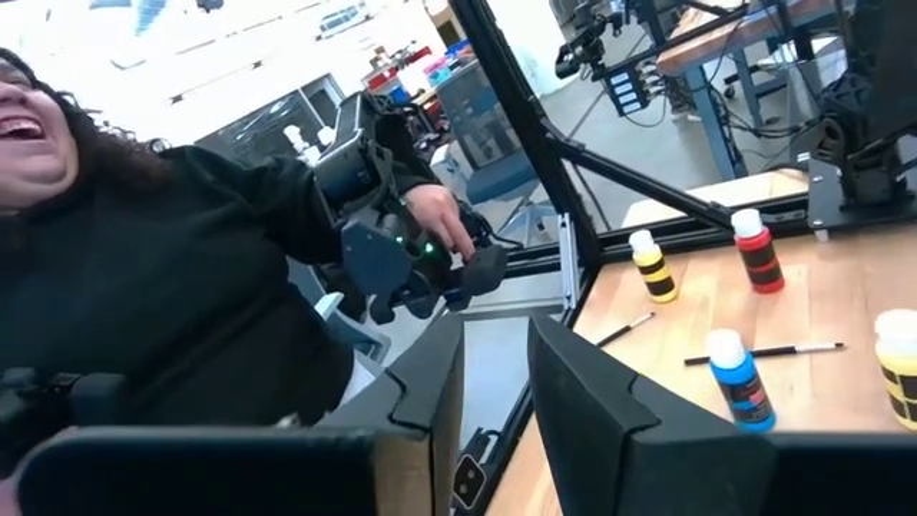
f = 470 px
Would turning the camera left swing it away from or toward the blue paint bottle near (734, 367)?

away from

Fill the blank with left or right so the sentence is correct for the camera view: 'The gripper is not to the ___ of the blue paint bottle near (734, 367).'

right

